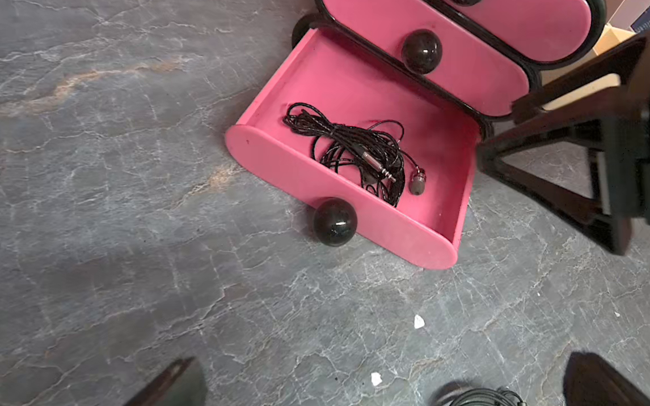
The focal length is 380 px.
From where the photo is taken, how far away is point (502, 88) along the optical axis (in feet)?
0.897

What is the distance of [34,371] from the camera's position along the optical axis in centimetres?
21.1

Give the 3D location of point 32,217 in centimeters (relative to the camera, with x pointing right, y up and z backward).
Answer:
(-15.6, -0.5, -23.9)

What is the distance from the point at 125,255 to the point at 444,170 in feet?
0.794

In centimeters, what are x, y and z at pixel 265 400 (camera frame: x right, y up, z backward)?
(-3.0, -10.0, -23.1)

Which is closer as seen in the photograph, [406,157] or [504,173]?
[504,173]

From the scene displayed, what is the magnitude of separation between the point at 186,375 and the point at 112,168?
201 mm

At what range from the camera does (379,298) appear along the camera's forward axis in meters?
0.277

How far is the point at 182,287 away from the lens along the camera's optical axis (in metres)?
0.245

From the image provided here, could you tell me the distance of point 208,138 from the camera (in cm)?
29.3

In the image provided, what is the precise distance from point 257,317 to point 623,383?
0.202 meters

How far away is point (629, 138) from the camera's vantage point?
0.122m

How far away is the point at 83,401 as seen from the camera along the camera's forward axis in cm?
21.1

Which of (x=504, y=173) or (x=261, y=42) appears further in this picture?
(x=261, y=42)

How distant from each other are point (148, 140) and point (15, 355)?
5.04 inches

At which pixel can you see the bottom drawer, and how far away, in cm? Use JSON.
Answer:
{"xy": [270, 162], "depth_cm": 26.8}

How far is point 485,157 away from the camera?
0.630ft

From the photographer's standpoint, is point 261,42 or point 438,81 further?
point 261,42
